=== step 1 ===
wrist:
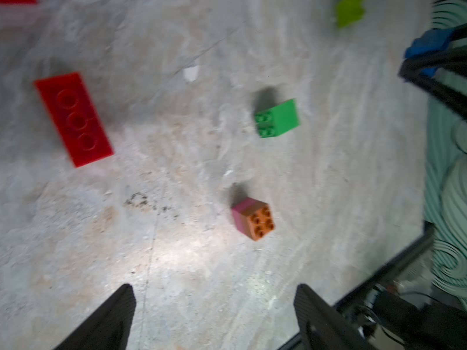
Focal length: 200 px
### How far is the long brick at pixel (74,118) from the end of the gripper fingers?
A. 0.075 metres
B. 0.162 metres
B.

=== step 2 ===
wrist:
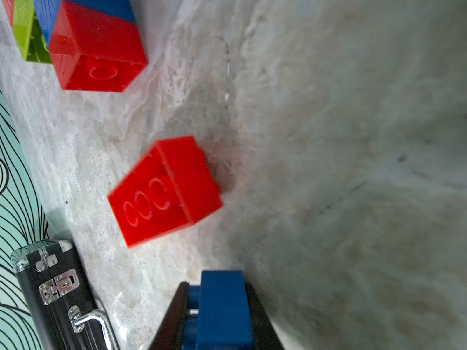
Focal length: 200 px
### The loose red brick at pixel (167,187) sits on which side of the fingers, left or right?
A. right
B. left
B.

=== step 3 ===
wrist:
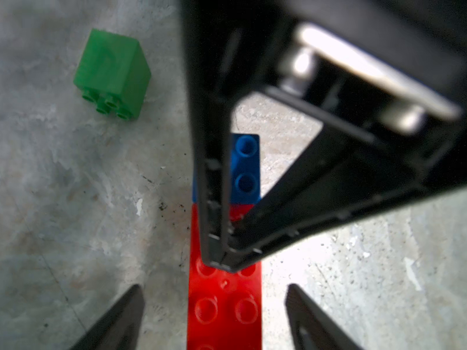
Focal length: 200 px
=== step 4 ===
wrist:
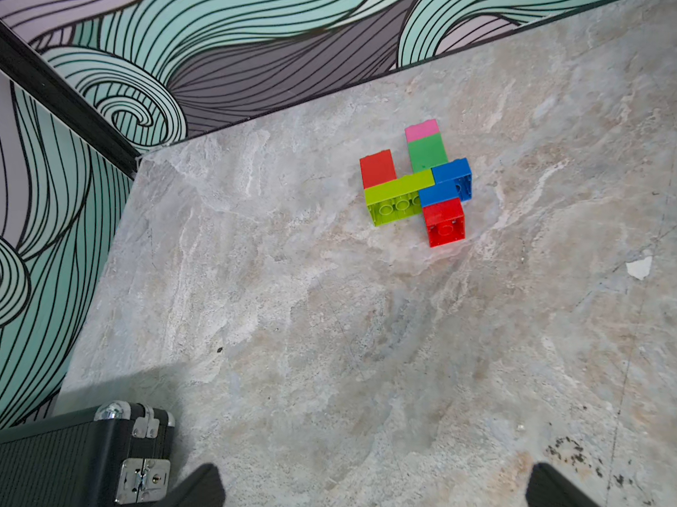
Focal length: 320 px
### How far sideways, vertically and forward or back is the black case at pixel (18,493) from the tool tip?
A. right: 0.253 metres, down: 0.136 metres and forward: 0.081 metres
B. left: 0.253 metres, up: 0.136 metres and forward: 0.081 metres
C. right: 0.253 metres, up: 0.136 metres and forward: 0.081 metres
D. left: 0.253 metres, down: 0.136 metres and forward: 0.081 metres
D.

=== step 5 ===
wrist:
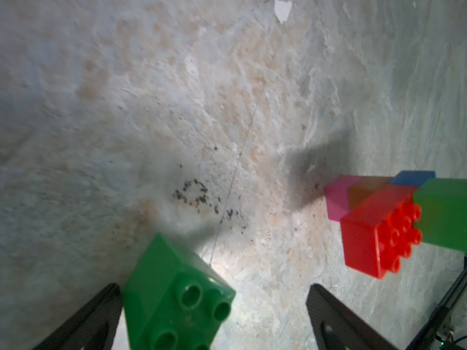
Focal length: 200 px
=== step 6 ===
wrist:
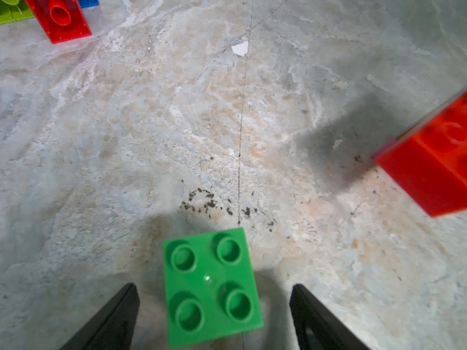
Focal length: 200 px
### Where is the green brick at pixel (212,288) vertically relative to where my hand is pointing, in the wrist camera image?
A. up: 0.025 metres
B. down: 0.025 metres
A.

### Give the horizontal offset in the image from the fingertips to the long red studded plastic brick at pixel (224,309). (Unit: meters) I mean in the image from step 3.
Right: 0.004 metres.

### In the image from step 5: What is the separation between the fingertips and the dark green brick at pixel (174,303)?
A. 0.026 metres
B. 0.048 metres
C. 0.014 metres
A.

